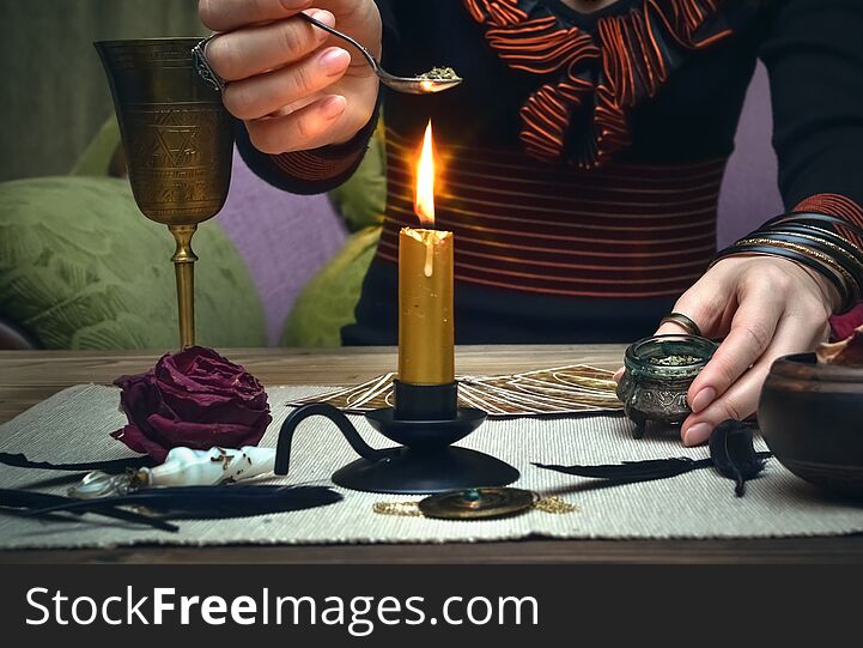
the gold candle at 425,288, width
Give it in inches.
0.8 in

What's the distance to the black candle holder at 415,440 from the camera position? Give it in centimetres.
69.4 cm

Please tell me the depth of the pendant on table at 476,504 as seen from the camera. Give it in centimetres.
67.9 cm

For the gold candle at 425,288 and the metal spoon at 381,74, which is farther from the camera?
The metal spoon

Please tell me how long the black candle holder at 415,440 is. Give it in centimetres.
9.8 cm

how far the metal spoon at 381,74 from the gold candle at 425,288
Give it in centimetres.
20.1 cm

